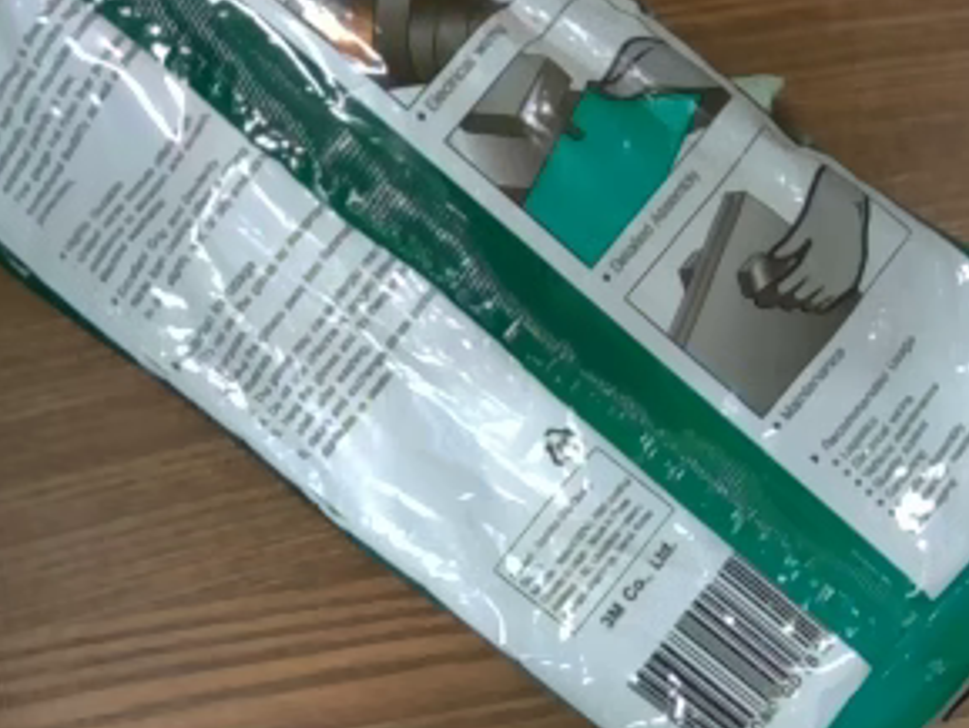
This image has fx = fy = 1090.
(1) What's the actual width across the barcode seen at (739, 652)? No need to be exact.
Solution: Around 4 centimeters.
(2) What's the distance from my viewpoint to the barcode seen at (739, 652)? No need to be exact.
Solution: Around 23 centimeters.
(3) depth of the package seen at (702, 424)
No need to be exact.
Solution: Around 22 centimeters.
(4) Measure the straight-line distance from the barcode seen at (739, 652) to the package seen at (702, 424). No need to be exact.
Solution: Around 5 centimeters.
